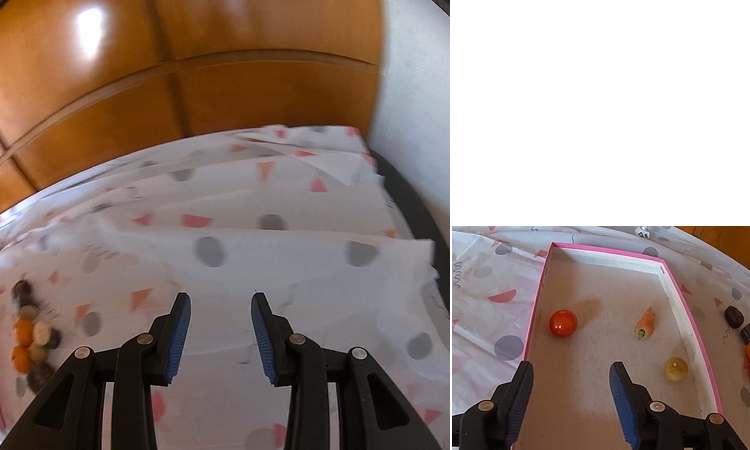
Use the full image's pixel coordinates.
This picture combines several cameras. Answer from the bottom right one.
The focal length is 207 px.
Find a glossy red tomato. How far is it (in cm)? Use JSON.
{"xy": [563, 323], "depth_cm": 20.9}
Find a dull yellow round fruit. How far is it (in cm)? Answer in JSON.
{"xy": [676, 369], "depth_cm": 18.5}
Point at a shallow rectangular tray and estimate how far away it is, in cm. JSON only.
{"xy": [708, 374], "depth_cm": 17.6}
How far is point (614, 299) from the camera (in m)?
0.274
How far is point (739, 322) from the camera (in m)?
0.270
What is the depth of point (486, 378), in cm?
18.1
